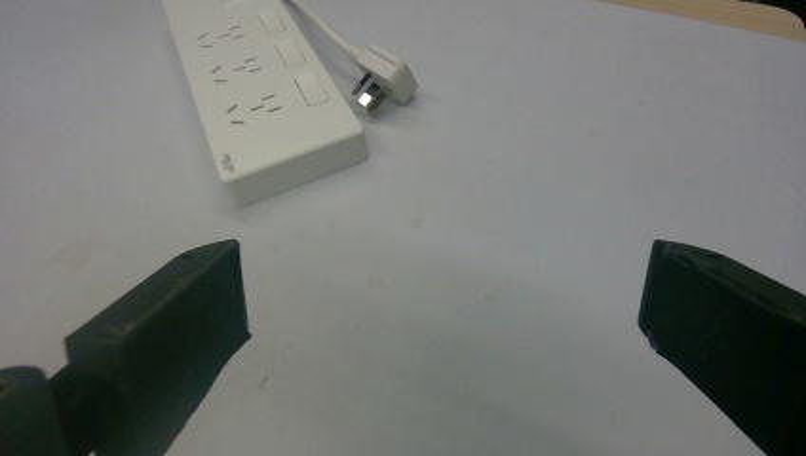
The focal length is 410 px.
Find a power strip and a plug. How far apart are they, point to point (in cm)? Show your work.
Power strip: pixel (284, 130), depth ≈ 24.3 cm
Plug: pixel (386, 80), depth ≈ 26.1 cm
Offset across the image ≈ 6.9 cm
Depth offset = 26.1 − 24.3 = 1.8 cm
Straight-line distance = √(offset across the image² + depth offset²) = √(6.9² + 1.8²) = 7.1 cm
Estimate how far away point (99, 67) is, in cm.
32.1
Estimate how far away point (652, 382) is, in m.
0.184
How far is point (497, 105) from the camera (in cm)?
28.7
